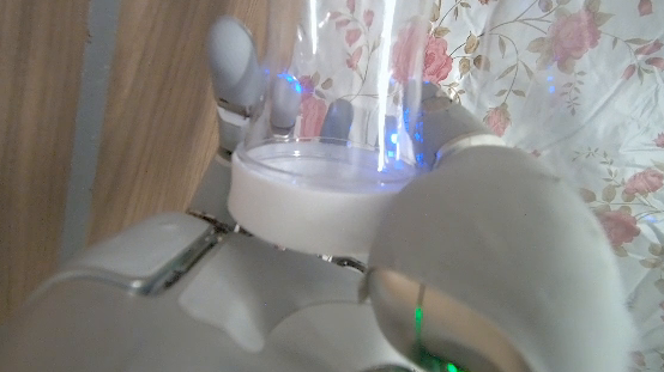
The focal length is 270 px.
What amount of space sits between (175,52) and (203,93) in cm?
5.5

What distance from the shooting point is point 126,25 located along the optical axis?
205 millimetres

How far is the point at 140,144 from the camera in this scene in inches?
10.12

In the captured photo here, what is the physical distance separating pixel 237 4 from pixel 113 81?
0.503ft

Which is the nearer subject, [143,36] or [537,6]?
[143,36]

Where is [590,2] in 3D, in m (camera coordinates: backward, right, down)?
(-0.340, 0.325, -0.213)

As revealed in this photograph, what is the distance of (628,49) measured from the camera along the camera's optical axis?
33.3cm

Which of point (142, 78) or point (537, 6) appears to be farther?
point (537, 6)

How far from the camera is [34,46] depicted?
0.163 meters

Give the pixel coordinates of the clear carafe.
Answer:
(325, 162)

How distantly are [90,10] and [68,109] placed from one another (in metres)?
0.066

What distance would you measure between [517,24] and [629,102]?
16.3cm

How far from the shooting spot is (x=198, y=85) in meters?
0.291

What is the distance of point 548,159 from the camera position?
1.226 feet

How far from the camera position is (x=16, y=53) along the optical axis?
15.8 cm

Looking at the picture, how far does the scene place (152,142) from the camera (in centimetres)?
26.9

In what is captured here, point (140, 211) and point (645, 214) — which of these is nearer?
point (140, 211)

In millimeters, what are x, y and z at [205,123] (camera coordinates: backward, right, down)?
(-325, -155, -70)
